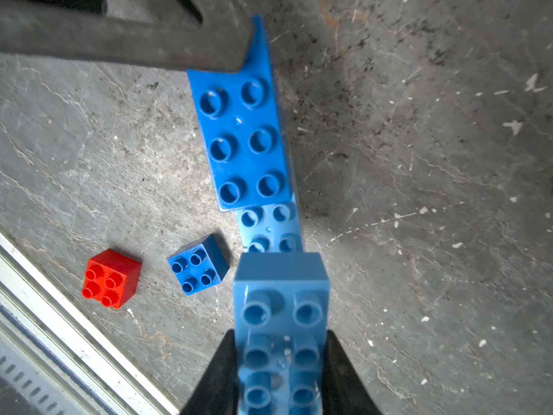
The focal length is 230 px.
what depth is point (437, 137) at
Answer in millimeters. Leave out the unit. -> 153
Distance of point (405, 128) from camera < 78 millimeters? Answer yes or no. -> no
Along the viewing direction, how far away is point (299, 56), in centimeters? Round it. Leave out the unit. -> 15
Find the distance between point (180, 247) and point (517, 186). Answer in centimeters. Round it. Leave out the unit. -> 25
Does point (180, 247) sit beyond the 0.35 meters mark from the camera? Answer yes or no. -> no
